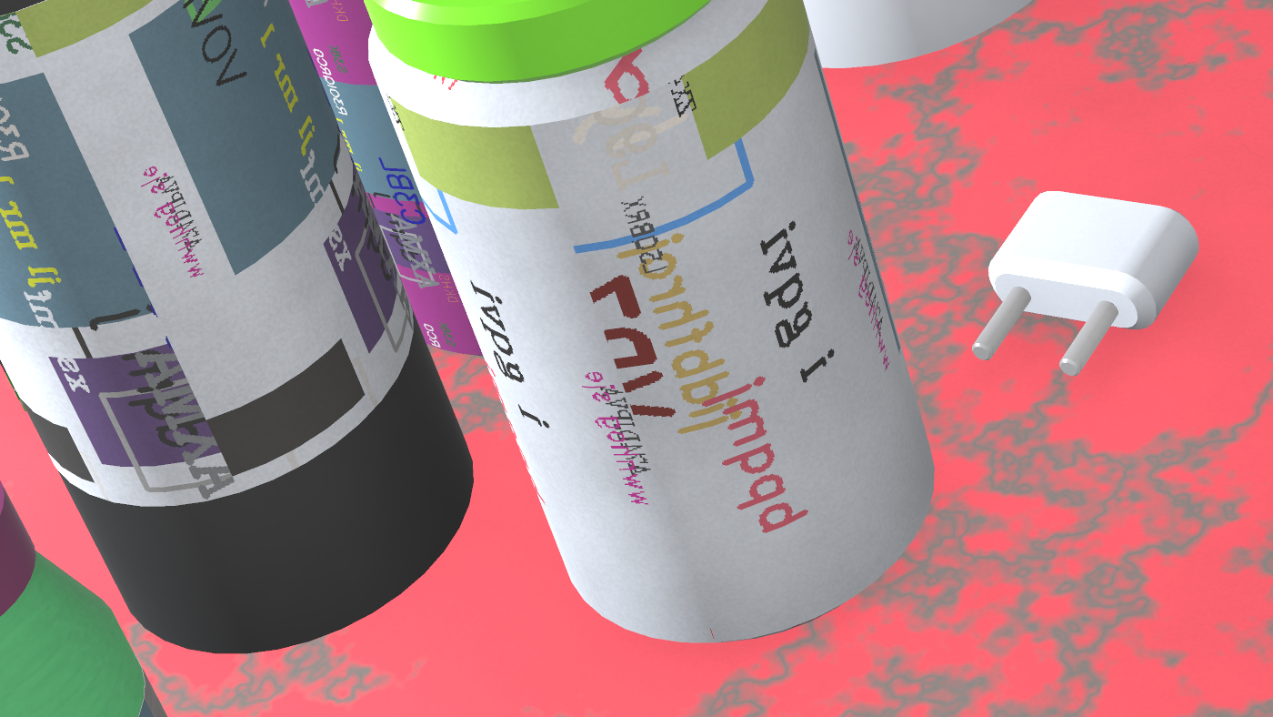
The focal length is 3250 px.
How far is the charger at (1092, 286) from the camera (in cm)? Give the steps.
Actual size ~ 3.6 cm
Edge pixels: (989, 268), (1168, 300)
Apparent size = sqrt((1168 - 989)**2 + (300 - 268)**2) = 182 px
Distance from the camera = focal length * actual size / apparent size = 3250 * 3.6 / 182 = 64.3 cm
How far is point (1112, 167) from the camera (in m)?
0.674
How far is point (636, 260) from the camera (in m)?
0.533
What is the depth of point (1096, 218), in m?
0.639
